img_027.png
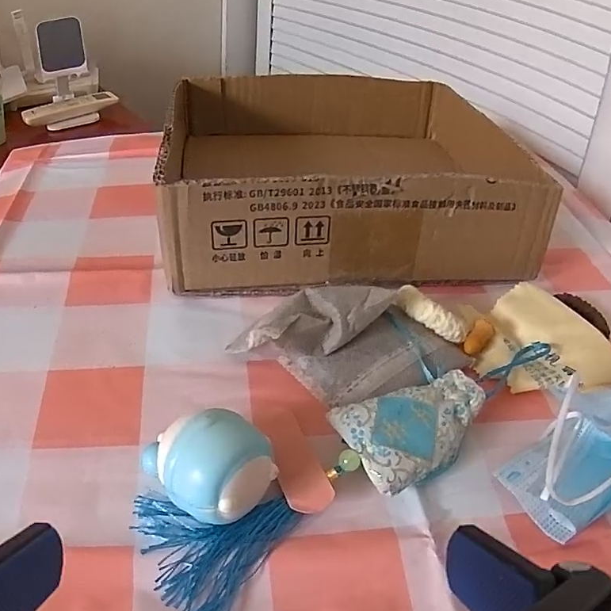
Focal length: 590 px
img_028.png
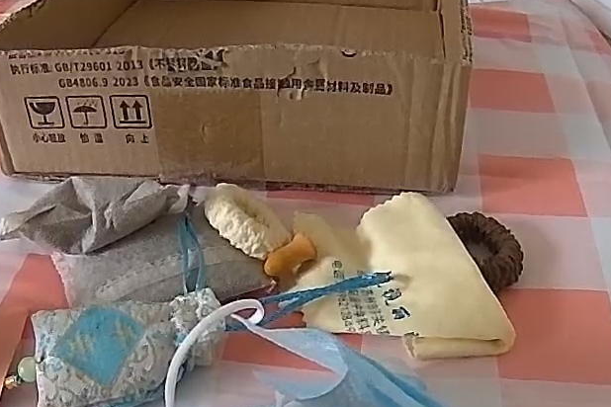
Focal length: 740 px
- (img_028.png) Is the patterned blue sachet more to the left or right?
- left
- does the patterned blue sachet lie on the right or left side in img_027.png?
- right
